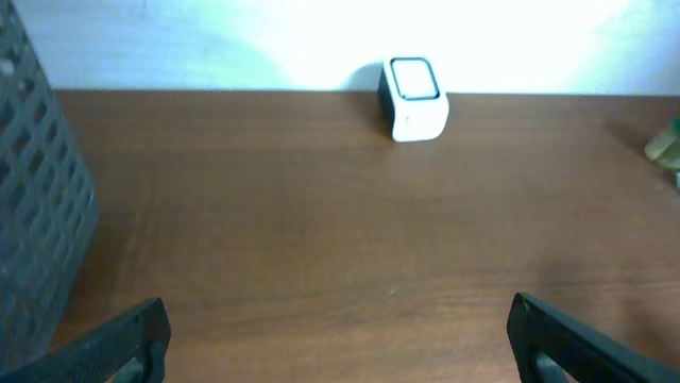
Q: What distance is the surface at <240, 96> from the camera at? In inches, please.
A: 23.4
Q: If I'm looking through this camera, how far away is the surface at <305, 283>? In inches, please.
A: 15.3
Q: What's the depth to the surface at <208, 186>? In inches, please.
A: 18.2
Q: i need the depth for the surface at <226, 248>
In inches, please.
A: 16.0
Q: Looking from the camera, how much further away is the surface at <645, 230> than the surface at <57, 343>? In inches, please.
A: 7.2
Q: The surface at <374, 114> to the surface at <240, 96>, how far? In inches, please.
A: 9.2
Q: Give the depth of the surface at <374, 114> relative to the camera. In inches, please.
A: 23.8
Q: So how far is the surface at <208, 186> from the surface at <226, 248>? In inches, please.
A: 4.0
